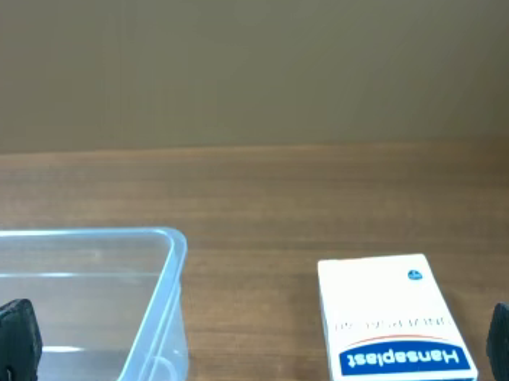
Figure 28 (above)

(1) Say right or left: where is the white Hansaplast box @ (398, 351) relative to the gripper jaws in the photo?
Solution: right
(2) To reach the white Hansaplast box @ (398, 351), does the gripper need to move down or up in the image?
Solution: down
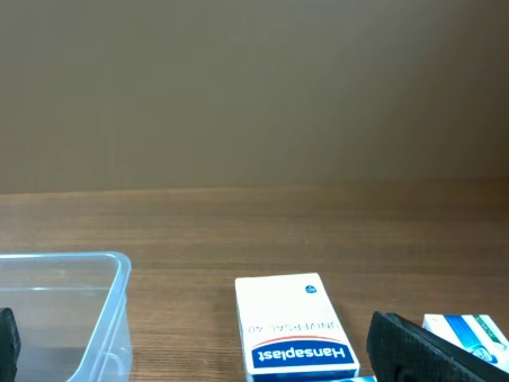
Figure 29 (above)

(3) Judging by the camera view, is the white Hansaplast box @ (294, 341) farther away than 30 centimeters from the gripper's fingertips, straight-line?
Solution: nope
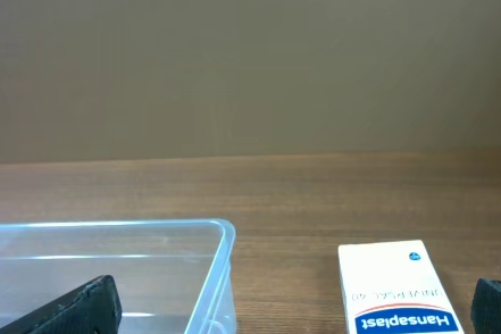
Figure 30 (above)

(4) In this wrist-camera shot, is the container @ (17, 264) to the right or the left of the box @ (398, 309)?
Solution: left
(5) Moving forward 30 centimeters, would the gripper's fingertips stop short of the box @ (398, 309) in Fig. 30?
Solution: nope
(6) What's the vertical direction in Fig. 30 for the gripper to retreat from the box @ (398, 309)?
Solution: up
